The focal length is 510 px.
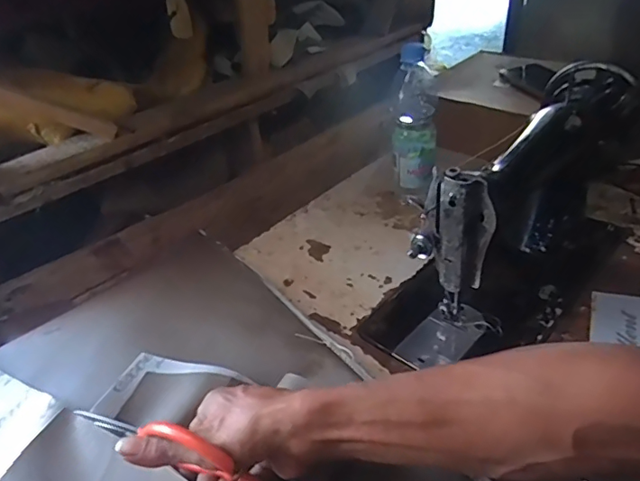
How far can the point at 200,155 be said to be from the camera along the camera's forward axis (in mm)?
883

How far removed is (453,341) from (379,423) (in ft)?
0.946

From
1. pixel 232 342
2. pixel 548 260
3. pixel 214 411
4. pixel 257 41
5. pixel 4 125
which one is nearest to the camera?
pixel 214 411

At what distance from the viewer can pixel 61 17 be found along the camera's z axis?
2.788 feet

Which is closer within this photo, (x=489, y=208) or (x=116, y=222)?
(x=489, y=208)

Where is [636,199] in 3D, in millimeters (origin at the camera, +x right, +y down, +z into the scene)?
(465, -59, 733)

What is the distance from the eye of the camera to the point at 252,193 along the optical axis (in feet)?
3.400

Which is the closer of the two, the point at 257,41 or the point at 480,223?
the point at 480,223

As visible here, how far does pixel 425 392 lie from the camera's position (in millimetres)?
324

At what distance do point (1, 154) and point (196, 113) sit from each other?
0.296m

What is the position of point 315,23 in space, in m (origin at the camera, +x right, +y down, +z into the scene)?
(-0.008, -0.455, 1.070)

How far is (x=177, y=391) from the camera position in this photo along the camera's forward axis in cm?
48.9

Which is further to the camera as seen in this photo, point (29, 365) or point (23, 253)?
point (23, 253)

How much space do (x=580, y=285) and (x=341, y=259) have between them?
0.308 metres

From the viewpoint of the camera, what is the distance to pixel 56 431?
0.461 m

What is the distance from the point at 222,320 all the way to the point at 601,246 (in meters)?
0.507

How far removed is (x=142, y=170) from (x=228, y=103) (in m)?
0.177

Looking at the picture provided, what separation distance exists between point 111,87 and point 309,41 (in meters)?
0.405

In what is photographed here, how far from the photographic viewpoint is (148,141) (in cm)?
75.6

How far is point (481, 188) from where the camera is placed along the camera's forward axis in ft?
1.583

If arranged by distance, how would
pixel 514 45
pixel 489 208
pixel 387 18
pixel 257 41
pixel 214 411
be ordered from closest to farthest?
pixel 214 411, pixel 489 208, pixel 257 41, pixel 387 18, pixel 514 45

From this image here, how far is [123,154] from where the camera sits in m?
0.722

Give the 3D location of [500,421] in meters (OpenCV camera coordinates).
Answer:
(0.110, 0.110, 0.304)
